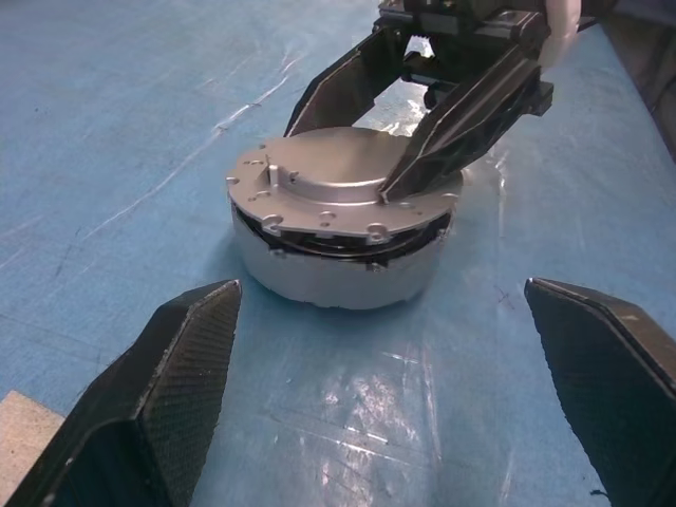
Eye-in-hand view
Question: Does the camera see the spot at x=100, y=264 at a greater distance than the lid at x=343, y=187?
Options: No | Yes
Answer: Yes

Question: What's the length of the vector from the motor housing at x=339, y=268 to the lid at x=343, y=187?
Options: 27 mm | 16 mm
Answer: 27 mm

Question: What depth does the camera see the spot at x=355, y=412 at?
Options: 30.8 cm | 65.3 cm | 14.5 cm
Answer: 14.5 cm

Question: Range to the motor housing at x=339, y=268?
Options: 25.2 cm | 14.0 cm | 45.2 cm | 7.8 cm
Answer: 14.0 cm

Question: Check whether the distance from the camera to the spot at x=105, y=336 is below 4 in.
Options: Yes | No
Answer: No

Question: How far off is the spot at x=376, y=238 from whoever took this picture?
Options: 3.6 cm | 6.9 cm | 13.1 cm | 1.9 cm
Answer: 13.1 cm

